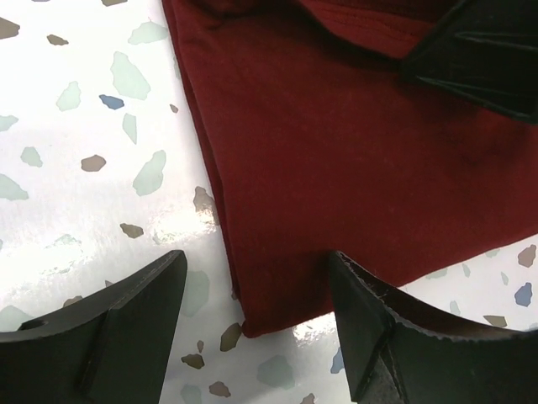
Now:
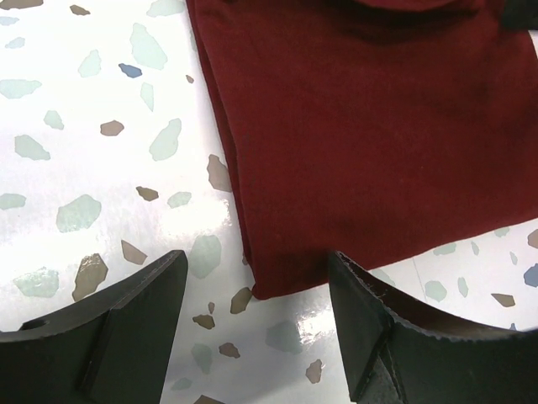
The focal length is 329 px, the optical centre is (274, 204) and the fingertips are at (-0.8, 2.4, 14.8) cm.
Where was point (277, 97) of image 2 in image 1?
[264, 126]
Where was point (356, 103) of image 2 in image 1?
[345, 129]
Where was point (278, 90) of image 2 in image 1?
[265, 119]
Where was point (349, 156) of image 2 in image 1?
[338, 184]
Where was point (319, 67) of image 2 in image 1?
[306, 93]
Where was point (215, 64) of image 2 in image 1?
[199, 93]
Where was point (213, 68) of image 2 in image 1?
[197, 97]
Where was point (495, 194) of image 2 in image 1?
[485, 217]
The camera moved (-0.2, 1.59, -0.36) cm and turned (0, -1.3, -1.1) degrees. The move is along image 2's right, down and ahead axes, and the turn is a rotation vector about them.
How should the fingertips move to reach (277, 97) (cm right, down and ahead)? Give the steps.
Match in image 1: (264, 126)
Lens distortion: small
Corrected for the turn = (264, 126) rotated by (0, 1.3, 1.1) degrees = (273, 126)
Disparity in y = 126 − 97 = 29 px
Pixels from centre = 126 − 204 = -78 px
Depth = (focal length × move down − pixels from centre × move ahead) / disparity = (329 × 1.59 − (-78) × (-0.36)) / 29 = (523.11 − 28.08) / 29 = 495.03 / 29 = 17.1 cm
Right of the camera = (x − centre x) × depth / focal length = (277 − 274) × 17.1 / 329 = 0.2 cm
Down from the camera = (y − centre y) × depth / focal length = (97 − 204) × 17.1 / 329 = -5.6 cm
From the fingertips = (right, down, depth) − fingertips = (0.2, -5.6, 17.1) − (-0.8, 2.4, 14.8) = (1.0, -8.0, 2.3) cm
Between the fingers? no
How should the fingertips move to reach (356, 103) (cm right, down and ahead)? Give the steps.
Match in image 1: (345, 129)
Lens distortion: small
Corrected for the turn = (345, 129) rotated by (0, 1.3, 1.1) degrees = (354, 130)
Disparity in y = 130 − 103 = 27 px
Pixels from centre = 130 − 204 = -74 px
Depth = (focal length × move down − pixels from centre × move ahead) / disparity = (329 × 1.59 − (-74) × (-0.36)) / 27 = (523.11 − 26.64) / 27 = 496.47 / 27 = 18.4 cm
Right of the camera = (x − centre x) × depth / focal length = (356 − 274) × 18.4 / 329 = 4.6 cm
Down from the camera = (y − centre y) × depth / focal length = (103 − 204) × 18.4 / 329 = -5.6 cm
From the fingertips = (right, down, depth) − fingertips = (4.6, -5.6, 18.4) − (-0.8, 2.4, 14.8) = (5.4, -8.0, 3.6) cm
Between the fingers? no
